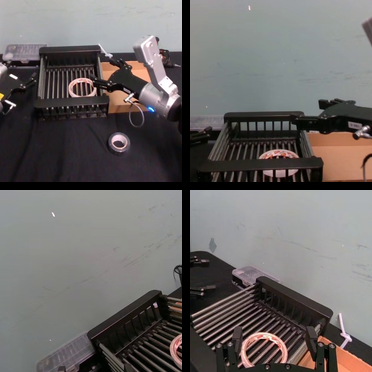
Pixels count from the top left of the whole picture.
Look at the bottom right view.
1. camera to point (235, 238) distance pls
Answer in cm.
roughly 61.4cm
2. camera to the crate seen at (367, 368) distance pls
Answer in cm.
roughly 30.1cm
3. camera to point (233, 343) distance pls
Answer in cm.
roughly 15.3cm
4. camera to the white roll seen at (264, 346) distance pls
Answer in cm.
roughly 33.8cm
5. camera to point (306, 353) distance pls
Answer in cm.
roughly 29.9cm
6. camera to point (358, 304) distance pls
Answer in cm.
roughly 39.1cm
